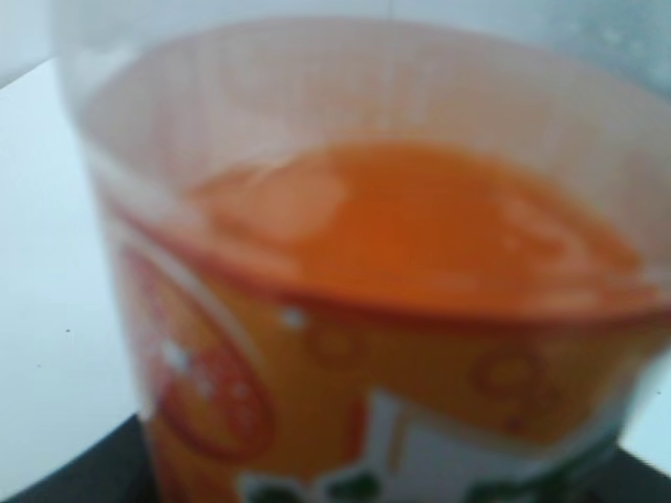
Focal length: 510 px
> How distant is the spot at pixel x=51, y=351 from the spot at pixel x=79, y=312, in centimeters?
2.0 cm.
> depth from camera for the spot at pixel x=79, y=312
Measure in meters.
0.218 m.
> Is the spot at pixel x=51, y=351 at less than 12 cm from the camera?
No.
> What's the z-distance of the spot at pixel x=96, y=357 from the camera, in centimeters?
20.1 cm.
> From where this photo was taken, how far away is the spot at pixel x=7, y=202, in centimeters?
27.6 cm.
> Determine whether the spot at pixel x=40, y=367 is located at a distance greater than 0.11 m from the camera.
Yes.
